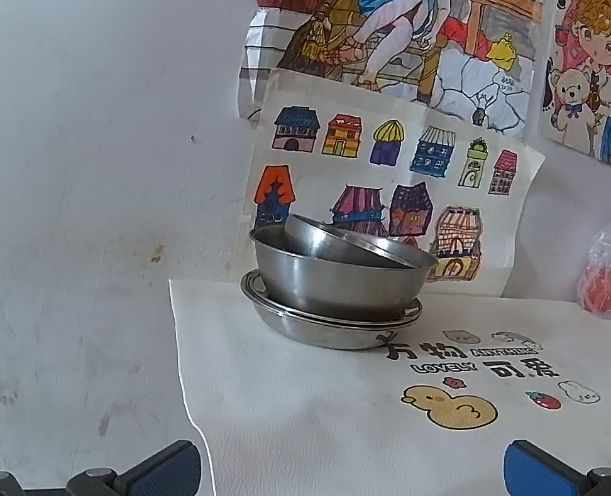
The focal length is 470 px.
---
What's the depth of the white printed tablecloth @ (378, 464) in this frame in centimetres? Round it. Around 24 centimeters.
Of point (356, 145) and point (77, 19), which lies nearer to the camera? Point (77, 19).
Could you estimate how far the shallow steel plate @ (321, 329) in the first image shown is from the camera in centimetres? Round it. Around 37 centimeters.
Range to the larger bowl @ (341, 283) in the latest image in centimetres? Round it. Around 36 centimeters.
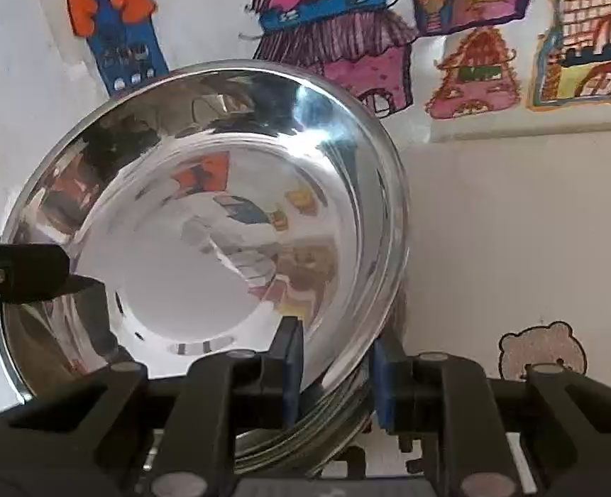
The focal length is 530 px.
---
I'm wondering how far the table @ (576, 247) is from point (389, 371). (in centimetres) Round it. Around 17 centimeters.
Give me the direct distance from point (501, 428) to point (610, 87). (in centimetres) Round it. Around 24 centimeters.
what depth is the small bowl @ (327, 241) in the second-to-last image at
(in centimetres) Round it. Around 37 centimeters.
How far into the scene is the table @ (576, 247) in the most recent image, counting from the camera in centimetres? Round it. Around 23 centimeters.
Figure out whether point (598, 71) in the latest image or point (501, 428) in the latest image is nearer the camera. Point (501, 428) in the latest image.
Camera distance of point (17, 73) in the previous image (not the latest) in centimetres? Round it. Around 39 centimeters.
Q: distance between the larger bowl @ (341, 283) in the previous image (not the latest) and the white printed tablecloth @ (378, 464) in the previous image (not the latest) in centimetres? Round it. Around 15 centimeters.
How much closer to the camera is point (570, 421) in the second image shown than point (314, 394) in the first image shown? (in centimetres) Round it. 23 centimeters.
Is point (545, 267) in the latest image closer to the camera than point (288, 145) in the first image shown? Yes.
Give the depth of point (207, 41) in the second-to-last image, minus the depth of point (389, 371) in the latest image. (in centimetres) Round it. 34 centimeters.
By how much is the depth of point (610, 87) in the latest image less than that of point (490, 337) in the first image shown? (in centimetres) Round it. 22 centimeters.
